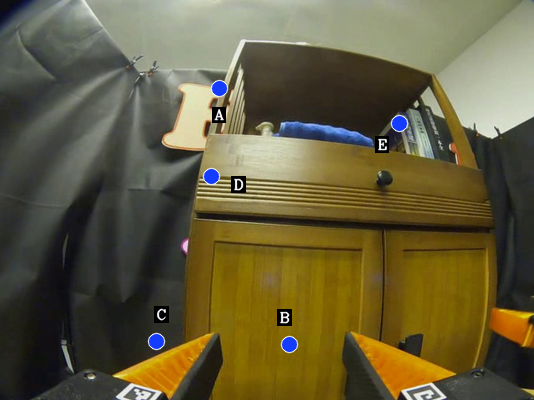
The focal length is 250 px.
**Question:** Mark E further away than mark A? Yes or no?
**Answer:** No

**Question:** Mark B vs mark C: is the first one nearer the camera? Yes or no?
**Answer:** Yes

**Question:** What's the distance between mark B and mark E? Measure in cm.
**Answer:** Approx. 67 centimetres

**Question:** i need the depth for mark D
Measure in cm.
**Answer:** Approx. 36 centimetres

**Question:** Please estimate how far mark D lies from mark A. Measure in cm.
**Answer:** Approx. 69 centimetres

